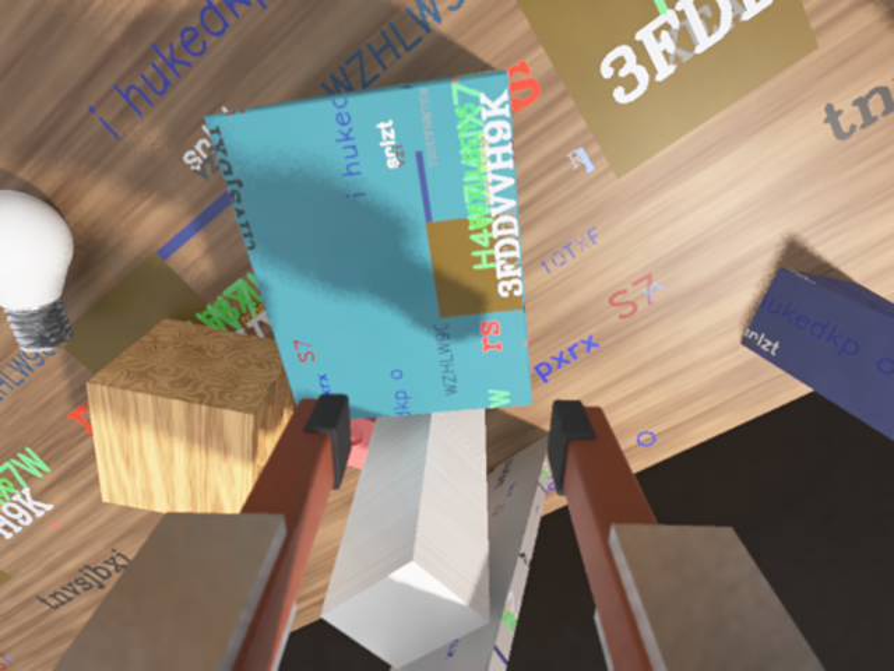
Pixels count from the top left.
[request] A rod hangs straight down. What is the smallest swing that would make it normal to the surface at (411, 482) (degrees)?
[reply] 90 deg
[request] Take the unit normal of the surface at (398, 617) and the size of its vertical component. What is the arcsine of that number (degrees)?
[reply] 90 deg
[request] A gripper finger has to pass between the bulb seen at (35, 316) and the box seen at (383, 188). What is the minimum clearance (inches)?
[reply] 4.9 inches
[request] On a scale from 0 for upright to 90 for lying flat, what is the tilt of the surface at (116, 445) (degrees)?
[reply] 90 deg
